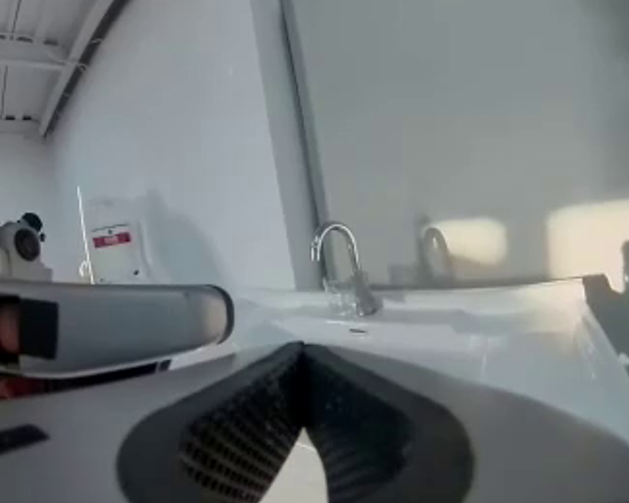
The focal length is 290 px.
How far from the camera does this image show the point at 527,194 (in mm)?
620

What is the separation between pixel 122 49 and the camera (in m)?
1.33

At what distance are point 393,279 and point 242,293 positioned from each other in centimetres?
54.4

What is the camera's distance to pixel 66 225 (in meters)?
2.68

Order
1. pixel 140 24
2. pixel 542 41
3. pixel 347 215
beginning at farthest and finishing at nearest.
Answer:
pixel 140 24 → pixel 347 215 → pixel 542 41

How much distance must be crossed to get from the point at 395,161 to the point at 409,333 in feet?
1.53

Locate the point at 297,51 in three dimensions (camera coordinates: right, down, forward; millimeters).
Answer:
(-63, -697, 872)

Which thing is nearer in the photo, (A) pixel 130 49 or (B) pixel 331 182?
(B) pixel 331 182

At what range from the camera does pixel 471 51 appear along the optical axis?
0.60 meters

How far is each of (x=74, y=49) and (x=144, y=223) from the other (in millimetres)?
1716

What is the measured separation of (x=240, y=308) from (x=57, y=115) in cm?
369.1

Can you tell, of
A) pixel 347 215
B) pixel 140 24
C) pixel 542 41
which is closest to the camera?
pixel 542 41

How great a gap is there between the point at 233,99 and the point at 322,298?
716 millimetres

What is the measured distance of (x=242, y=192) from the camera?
95.1cm

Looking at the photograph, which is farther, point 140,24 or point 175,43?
point 140,24

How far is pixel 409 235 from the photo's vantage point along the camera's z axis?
81.1cm

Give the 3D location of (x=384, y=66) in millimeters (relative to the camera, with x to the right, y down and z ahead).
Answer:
(207, -537, 735)

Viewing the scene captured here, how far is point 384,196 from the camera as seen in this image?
0.83m

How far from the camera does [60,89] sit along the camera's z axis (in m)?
2.14

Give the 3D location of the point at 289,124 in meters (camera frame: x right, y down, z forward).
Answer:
(-0.084, -0.415, 0.896)

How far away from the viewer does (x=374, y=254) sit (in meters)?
0.88

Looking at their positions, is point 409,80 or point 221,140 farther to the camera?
point 221,140

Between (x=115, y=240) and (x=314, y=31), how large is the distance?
1.41 m
